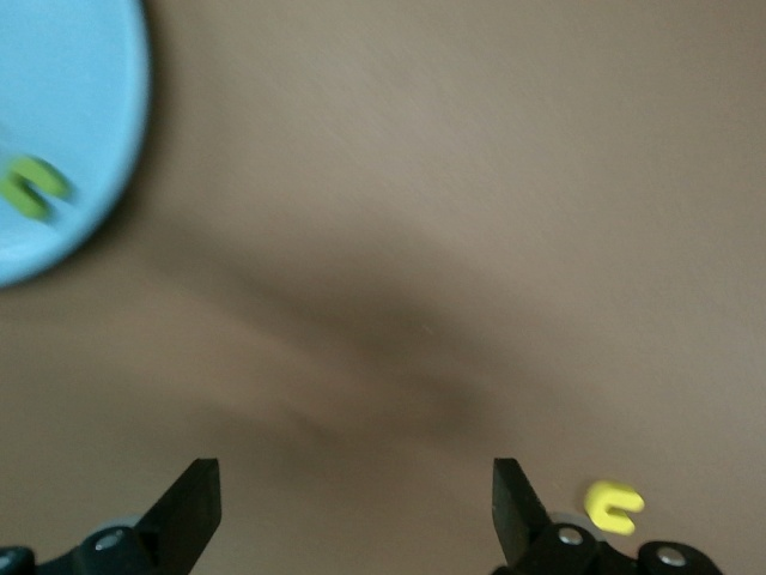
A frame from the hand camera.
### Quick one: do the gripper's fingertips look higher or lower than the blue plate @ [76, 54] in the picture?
In the picture, the gripper's fingertips appear lower than the blue plate @ [76, 54].

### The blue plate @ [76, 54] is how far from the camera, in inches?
Its depth is about 7.8 in.

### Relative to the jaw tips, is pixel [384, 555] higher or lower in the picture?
Pixel [384, 555] is lower in the picture.

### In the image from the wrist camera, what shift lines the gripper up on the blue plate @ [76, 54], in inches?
4.8 in to the left and 6.3 in up, then it's aligned.

